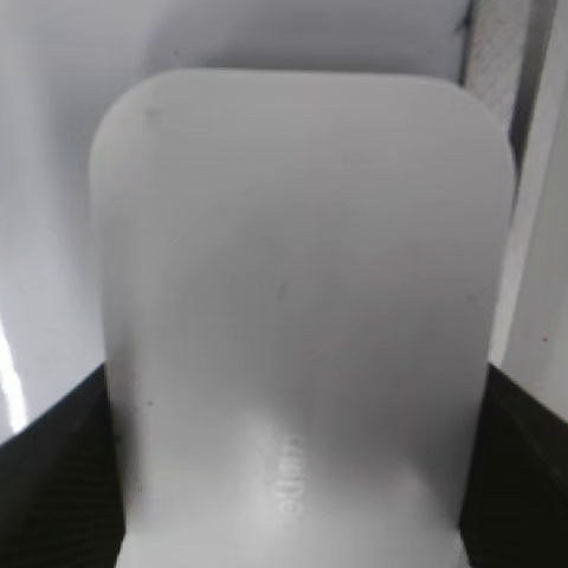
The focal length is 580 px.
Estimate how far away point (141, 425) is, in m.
0.098
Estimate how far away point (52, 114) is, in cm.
11.4
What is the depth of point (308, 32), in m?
0.103
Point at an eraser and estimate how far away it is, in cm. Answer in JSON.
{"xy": [294, 273], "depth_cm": 9.2}
